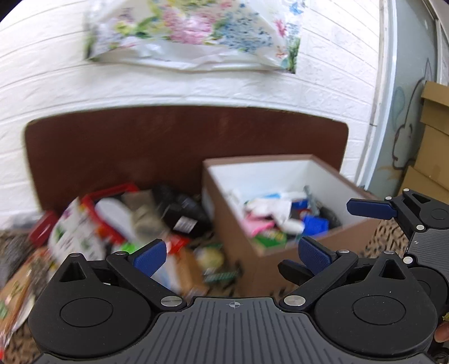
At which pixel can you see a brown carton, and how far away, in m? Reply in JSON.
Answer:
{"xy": [184, 268], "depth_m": 0.294}

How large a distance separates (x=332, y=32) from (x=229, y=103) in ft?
1.36

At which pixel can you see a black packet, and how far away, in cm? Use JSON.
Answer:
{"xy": [184, 212], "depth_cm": 36.6}

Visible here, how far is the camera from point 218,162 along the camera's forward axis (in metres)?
0.45

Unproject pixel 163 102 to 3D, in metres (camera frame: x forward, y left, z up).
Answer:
(0.386, 0.142, 0.180)

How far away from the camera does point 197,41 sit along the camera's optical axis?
0.32 metres

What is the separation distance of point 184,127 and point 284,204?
269mm

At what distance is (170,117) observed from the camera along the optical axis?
384 millimetres

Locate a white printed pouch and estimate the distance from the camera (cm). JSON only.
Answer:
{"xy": [74, 238], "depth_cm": 23.9}

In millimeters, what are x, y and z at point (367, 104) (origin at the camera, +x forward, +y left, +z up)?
(628, -512, 329)

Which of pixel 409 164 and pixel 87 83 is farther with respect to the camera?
pixel 409 164

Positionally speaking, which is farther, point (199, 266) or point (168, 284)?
point (199, 266)

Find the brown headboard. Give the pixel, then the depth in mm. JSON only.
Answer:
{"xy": [139, 145], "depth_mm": 386}

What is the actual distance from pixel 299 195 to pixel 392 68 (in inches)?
26.83

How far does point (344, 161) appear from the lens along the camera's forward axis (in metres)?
0.71

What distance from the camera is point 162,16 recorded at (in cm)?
26.2

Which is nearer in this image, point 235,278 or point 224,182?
point 235,278

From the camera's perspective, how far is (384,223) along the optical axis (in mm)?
500

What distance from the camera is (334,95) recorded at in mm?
547

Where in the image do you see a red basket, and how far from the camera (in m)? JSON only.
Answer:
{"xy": [104, 193], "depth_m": 0.332}

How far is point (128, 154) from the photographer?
38.4 cm

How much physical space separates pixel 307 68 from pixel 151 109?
416 mm

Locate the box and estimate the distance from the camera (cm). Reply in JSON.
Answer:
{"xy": [232, 224], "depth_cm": 30.5}
